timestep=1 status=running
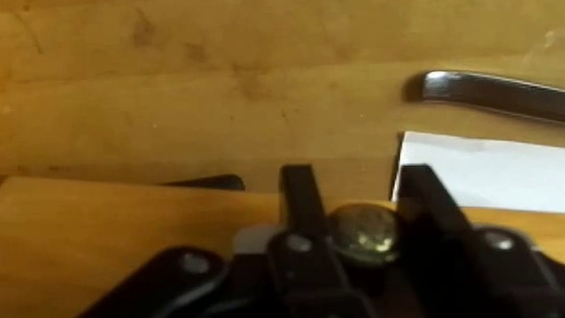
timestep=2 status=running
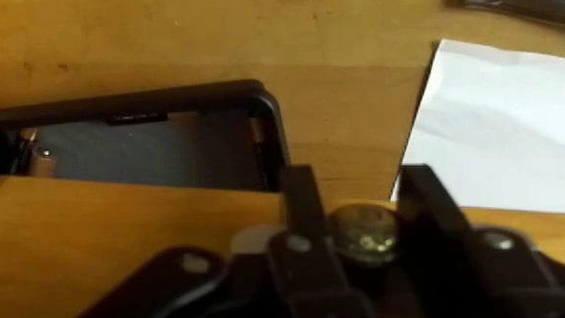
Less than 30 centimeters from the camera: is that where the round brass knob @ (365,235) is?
Yes

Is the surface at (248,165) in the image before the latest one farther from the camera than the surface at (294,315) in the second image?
Yes

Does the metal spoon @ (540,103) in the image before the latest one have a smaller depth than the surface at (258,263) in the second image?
No

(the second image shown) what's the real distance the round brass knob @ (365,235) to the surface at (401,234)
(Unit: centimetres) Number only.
1.0

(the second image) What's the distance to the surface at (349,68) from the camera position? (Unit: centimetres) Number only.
33.2

